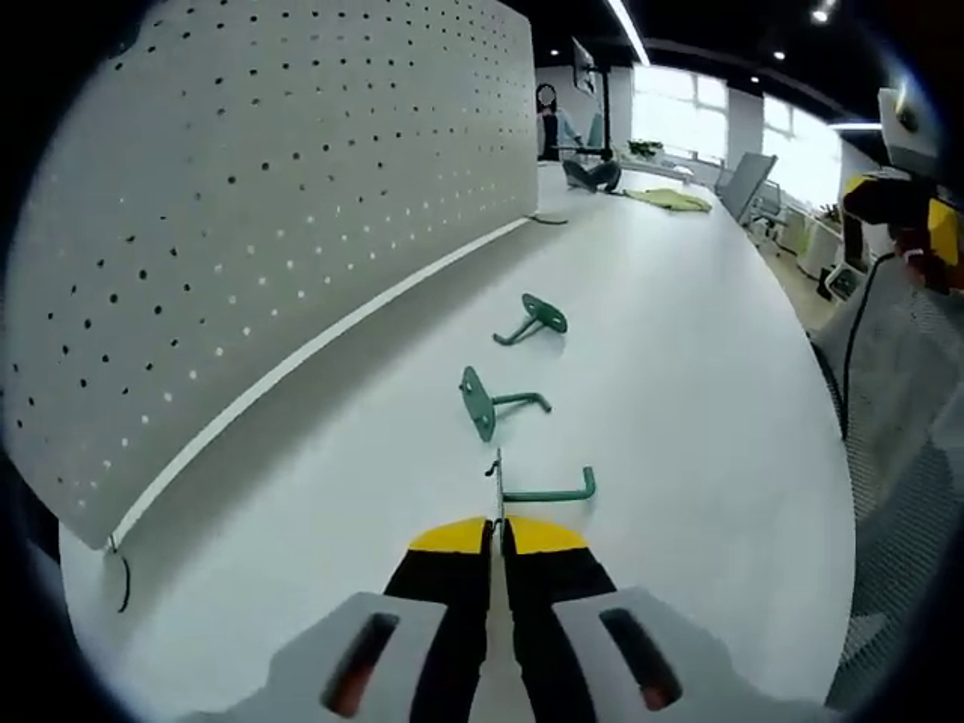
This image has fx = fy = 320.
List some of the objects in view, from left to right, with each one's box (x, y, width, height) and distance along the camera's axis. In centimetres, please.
office chair: [586, 111, 18, 37], 157.9 cm
yellow-green cloth: [624, 188, 87, 24], 68.8 cm
green potted plant: [628, 140, 36, 21], 281.1 cm

